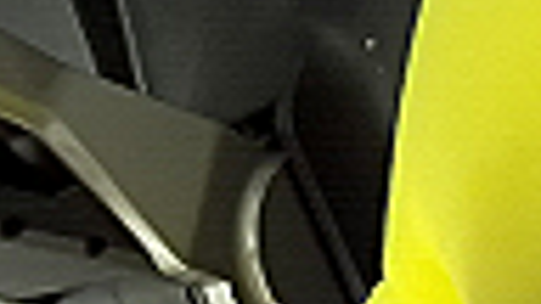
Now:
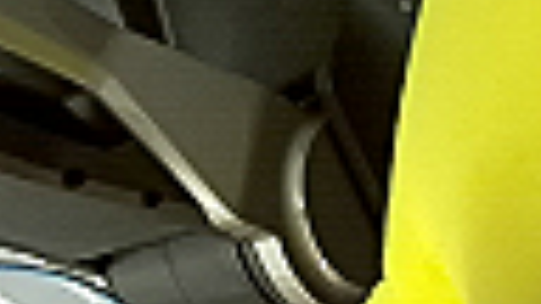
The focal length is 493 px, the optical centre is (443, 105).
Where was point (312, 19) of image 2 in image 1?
[281, 48]
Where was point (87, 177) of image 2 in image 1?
[25, 226]
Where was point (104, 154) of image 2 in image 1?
[45, 202]
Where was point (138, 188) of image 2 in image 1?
[80, 236]
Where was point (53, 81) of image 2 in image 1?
out of view
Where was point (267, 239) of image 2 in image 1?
[216, 284]
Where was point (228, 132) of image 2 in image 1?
[179, 175]
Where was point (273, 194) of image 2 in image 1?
[224, 237]
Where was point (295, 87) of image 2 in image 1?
[262, 116]
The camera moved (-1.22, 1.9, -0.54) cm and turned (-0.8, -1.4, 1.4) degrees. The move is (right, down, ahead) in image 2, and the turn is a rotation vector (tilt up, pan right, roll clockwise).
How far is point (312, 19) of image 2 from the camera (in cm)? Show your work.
Same point in image 1: (281, 48)
Lens distortion: small
With the camera's turn undone = (281, 48) rotated by (0.8, 1.4, -1.4) degrees = (293, 45)
Disparity in y = 45 - 19 = 26 px
Pixels from centre = 45 - 105 = -60 px
Depth = (focal length * move down - pixels from centre * move ahead) / disparity = (493 * 1.9 - (-60) * (-0.54)) / 26 = (936.7 - 32.4) / 26 = 904.3 / 26 = 34.8 cm
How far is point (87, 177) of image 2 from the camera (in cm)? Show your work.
Same point in image 1: (25, 226)
Lens distortion: small
With the camera's turn undone = (25, 226) rotated by (0.8, 1.4, -1.4) degrees = (50, 226)
Disparity in y = 226 - 177 = 49 px
Pixels from centre = 226 - 105 = 121 px
Depth = (focal length * move down - pixels from centre * move ahead) / disparity = (493 * 1.9 - 121 * (-0.54)) / 49 = (936.7 - (-65.34)) / 49 = 1002.04 / 49 = 20.4 cm
